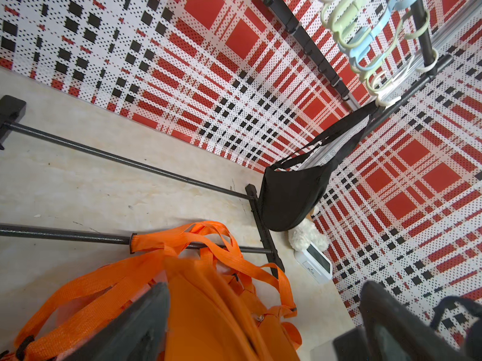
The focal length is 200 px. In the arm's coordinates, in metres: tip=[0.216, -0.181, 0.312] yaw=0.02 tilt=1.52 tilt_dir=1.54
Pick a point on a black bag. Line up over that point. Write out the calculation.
Black bag: pixel (292, 191)
Going straight down, the gripper lands: below the image
Gap right in the image ≈ 0.193 m
Gap up in the image ≈ 0.386 m
Image right, in the arm's axes = (cos(yaw), sin(yaw)) = (cos(0.02), sin(0.02)) = (1.000, 0.020)
Image up, in the arm's axes = (-sin(yaw), cos(yaw)) = (-0.020, 1.000)
Move = gap right × image right + gap up × image up = 0.193 × (1.000, 0.020) + 0.386 × (-0.020, 1.000) = (0.185, 0.390) m
Target = tip + move = (0.216, -0.181) + (0.185, 0.390) = (0.401, 0.209) m
Length of the move = √(0.185² + 0.390²) = 0.432 m
Lined up to begin with (within 0.02 m)? 0.432 ≥ 0.02, so no
